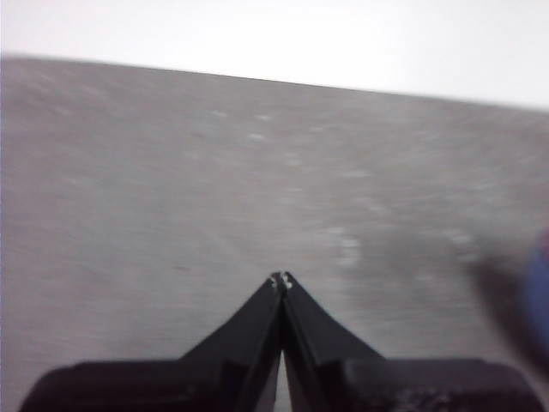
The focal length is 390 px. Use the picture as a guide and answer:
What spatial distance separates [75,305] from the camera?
255mm

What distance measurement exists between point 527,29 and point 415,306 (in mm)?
758

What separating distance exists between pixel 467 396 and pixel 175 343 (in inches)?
8.69

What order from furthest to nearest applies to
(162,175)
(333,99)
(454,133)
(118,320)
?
(333,99)
(454,133)
(162,175)
(118,320)

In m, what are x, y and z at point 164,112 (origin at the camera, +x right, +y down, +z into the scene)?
(-0.163, -0.131, 0.546)

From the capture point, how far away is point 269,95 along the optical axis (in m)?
0.691

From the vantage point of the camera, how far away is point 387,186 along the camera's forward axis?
467 mm

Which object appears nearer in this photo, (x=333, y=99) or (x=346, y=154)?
(x=346, y=154)

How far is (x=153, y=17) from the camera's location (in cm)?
67.9

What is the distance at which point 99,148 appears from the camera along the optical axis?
16.96 inches

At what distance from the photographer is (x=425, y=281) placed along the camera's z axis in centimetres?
32.9

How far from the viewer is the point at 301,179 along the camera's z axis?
448 mm

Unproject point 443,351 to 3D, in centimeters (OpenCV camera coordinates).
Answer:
(11.1, 9.9, 26.7)

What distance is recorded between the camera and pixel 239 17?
700 millimetres

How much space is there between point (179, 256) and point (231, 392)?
0.847 feet

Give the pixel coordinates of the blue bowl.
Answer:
(538, 287)

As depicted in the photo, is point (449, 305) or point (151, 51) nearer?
point (449, 305)

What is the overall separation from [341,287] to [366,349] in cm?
22.9
